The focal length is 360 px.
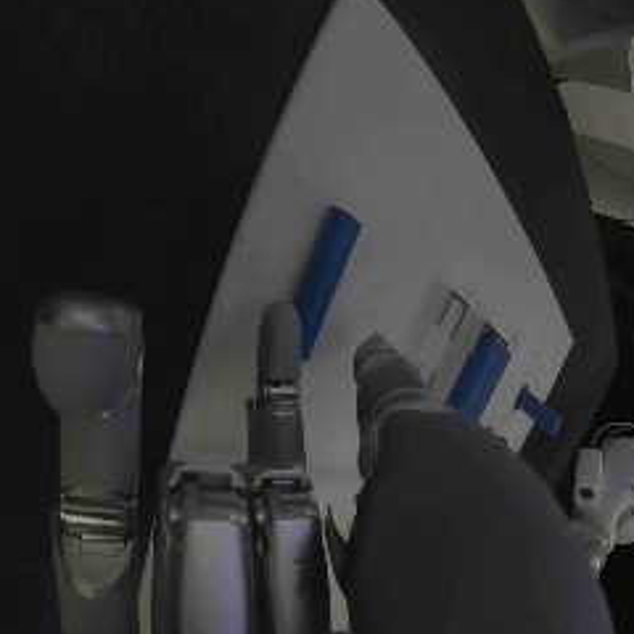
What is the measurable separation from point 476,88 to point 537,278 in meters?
0.144

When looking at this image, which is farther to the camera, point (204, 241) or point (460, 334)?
point (460, 334)

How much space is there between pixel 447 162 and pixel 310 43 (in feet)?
0.282

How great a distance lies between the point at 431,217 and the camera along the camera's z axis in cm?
17.9

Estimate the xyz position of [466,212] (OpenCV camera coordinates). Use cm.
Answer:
(8.3, -5.0, 19.2)

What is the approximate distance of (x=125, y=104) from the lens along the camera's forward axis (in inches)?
3.95

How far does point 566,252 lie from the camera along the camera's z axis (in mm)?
279

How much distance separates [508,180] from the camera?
8.08 inches

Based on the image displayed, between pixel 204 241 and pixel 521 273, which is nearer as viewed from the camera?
pixel 204 241

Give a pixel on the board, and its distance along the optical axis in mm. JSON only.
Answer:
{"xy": [410, 143], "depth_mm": 160}

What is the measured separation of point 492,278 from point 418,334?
70 mm

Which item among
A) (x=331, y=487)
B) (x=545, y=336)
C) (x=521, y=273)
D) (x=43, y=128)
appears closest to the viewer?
(x=43, y=128)

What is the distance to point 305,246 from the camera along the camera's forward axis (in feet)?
0.480

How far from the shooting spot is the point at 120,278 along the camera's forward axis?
114mm

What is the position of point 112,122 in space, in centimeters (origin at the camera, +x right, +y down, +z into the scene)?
(-6.3, -5.3, 10.0)

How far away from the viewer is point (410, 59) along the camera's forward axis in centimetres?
14.8

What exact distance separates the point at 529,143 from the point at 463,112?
0.244 ft

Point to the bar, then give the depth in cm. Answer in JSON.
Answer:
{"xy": [334, 270], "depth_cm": 14.0}

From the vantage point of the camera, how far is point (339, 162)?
0.471ft
